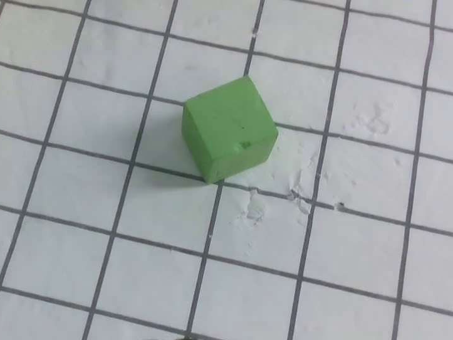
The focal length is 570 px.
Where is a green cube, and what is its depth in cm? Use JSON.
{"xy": [228, 123], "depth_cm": 27.2}
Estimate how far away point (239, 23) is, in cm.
33.2
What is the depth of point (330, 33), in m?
0.330
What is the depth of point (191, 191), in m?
0.302
